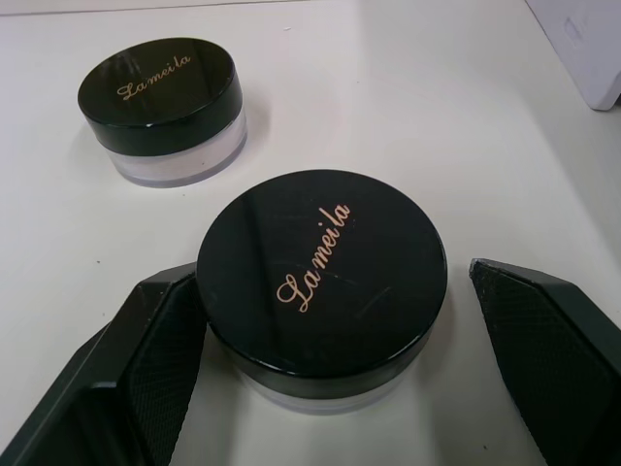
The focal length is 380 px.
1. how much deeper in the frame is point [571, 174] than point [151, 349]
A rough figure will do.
0.06 m
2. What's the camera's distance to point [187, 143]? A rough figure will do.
0.12 m
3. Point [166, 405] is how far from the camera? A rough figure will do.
0.07 m
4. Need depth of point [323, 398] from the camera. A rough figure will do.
0.07 m
